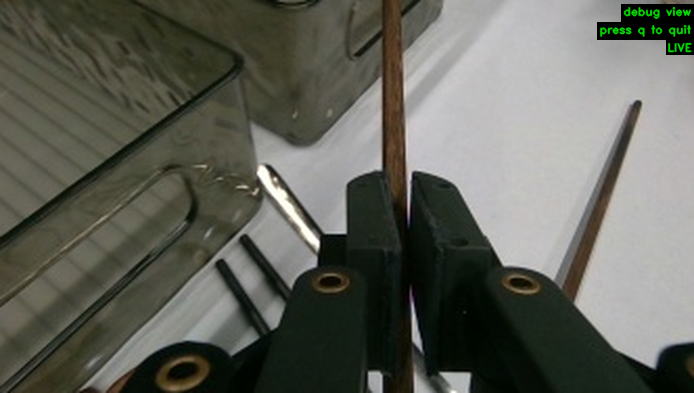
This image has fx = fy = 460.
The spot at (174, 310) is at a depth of 0.18 meters.
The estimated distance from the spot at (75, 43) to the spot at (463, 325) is 0.22 meters.
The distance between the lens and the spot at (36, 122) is 0.22 meters.
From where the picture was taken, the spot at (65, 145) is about 0.22 meters away.
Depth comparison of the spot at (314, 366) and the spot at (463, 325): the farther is the spot at (463, 325).
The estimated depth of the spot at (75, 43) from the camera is 0.22 meters.
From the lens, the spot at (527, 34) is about 0.29 meters away.
